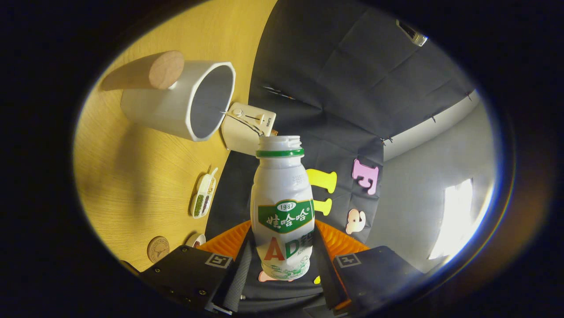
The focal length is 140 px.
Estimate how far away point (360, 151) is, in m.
1.311
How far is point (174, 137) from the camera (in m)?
0.215
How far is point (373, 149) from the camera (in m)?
1.410
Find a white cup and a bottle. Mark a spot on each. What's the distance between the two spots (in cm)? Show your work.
White cup: pixel (181, 109), depth ≈ 9.0 cm
Bottle: pixel (283, 214), depth ≈ 10.0 cm
Gap across the image ≈ 12.9 cm
Depth gap = 10.0 - 9.0 = 1.0 cm
Straight-line distance = √(gap across the image² + depth gap²) = √(12.9² + 1.0²) = 12.9 cm
